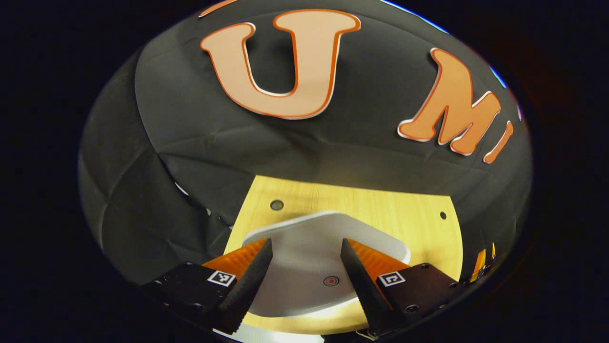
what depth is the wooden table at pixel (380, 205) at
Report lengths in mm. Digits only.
639
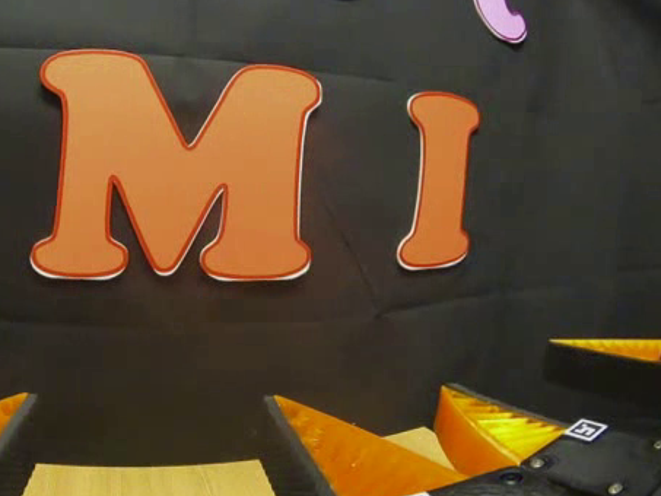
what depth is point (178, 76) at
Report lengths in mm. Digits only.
532
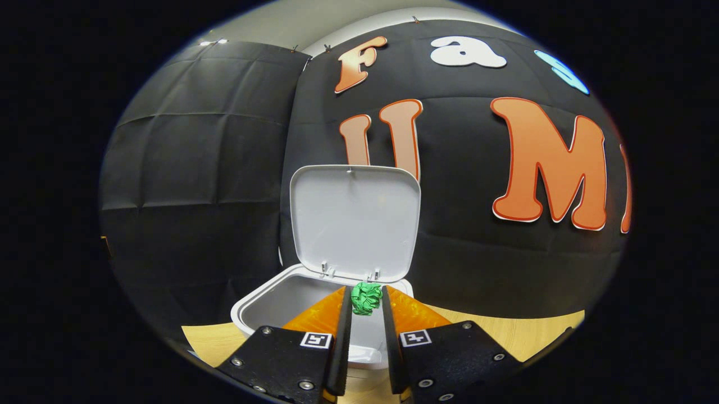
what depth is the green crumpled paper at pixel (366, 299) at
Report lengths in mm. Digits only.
131
